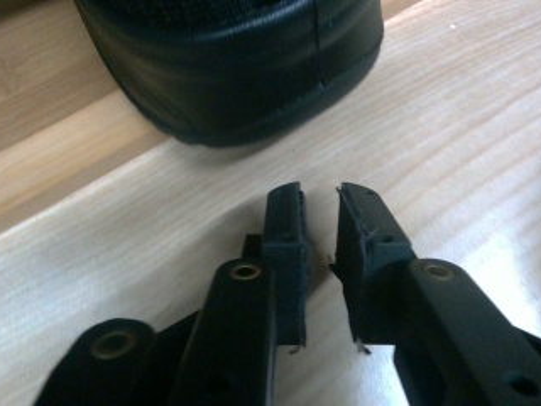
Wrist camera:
| the spot at (181,73) range from camera | 87 mm |
| distance camera to the spot at (332,161) | 127 mm |
| 3D distance between the spot at (129,124) and the spot at (34,208) | 42 mm |
| depth reading for the spot at (129,124) | 129 mm |
| depth at the spot at (455,137) | 128 mm |
